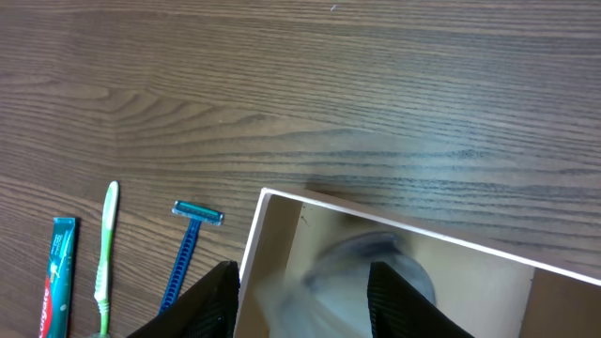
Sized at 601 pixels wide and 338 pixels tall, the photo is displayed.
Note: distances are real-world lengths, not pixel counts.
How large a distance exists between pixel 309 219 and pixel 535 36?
230mm

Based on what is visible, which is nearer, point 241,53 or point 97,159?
point 241,53

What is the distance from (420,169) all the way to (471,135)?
4.7 cm

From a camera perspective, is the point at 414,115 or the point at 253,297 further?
the point at 414,115

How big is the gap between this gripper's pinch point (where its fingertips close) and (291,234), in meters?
0.162

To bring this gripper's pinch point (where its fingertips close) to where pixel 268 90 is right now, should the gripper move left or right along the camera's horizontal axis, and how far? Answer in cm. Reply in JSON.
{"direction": "left", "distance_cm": 2.7}

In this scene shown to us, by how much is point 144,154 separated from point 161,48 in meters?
0.113

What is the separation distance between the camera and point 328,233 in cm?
26.0

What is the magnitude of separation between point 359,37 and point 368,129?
8.3 cm

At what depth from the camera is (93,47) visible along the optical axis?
340mm

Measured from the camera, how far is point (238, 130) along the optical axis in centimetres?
28.9

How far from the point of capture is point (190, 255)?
0.288 meters

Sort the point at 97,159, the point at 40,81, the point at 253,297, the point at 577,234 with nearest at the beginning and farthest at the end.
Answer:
the point at 253,297, the point at 577,234, the point at 97,159, the point at 40,81

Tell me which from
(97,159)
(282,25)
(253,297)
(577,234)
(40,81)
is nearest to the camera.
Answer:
(253,297)

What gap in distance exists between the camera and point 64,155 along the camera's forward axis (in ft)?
1.109

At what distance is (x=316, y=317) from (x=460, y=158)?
0.580ft

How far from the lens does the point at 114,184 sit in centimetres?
31.2

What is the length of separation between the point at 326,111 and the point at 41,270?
0.354 meters

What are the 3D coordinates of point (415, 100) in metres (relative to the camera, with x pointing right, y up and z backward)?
(0.098, 0.055, -0.252)

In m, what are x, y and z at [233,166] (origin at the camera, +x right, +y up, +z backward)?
(-0.061, 0.001, -0.287)

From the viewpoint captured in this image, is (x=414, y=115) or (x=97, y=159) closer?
(x=414, y=115)

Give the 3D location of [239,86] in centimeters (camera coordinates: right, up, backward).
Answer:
(-5.5, 7.8, -29.2)

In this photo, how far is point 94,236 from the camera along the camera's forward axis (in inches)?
12.57

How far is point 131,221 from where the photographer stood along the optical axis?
1.015 feet

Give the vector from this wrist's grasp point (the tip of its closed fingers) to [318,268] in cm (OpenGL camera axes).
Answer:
(1.8, -5.2, -16.5)

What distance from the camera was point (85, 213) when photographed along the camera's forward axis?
1.064 ft

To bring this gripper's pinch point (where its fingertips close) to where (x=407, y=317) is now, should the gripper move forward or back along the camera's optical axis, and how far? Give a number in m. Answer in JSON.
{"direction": "back", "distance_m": 0.033}
